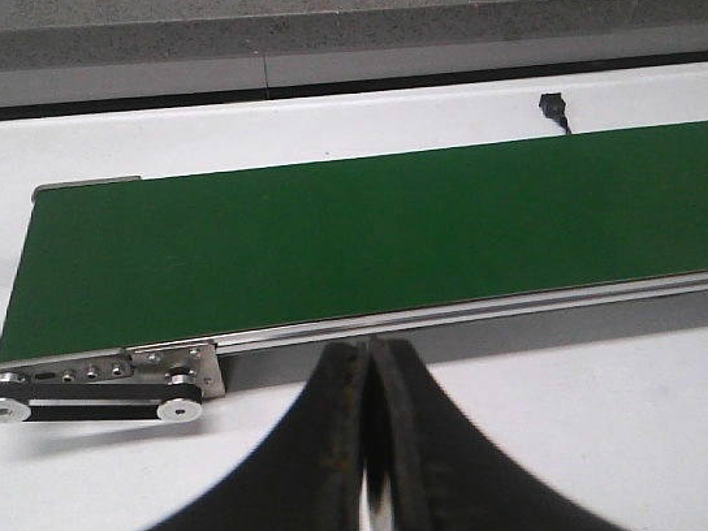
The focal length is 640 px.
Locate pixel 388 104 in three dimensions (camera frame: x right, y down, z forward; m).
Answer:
(0.036, -0.166, 0.652)

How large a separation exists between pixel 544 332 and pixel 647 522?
0.138 metres

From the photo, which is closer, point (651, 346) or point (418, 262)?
point (418, 262)

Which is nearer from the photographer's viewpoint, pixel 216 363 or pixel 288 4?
pixel 216 363

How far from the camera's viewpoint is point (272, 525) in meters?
0.064

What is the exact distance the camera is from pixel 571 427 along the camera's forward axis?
0.429 metres

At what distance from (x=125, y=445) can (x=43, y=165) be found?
300 mm

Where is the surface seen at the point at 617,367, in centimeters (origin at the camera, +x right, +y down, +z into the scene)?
(18.7, 7.2, 45.6)

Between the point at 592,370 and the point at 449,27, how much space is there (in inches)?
13.93

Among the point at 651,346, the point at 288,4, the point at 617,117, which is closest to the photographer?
the point at 651,346

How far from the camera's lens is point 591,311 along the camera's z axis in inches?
19.12

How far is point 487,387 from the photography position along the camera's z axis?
44.8 centimetres

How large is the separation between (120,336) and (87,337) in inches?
0.75

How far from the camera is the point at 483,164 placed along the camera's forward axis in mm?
488

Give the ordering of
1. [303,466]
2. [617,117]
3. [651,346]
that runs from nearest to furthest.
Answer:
[303,466] → [651,346] → [617,117]

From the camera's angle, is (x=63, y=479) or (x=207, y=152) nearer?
(x=63, y=479)

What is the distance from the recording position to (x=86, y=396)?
381mm

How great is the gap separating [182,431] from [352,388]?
0.359 metres

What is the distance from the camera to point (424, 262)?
0.428m

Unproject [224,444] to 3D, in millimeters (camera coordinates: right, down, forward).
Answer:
(-84, 116, 423)

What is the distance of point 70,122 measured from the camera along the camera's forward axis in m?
0.630

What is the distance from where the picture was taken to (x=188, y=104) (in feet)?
2.168

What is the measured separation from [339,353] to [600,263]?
35.4 centimetres
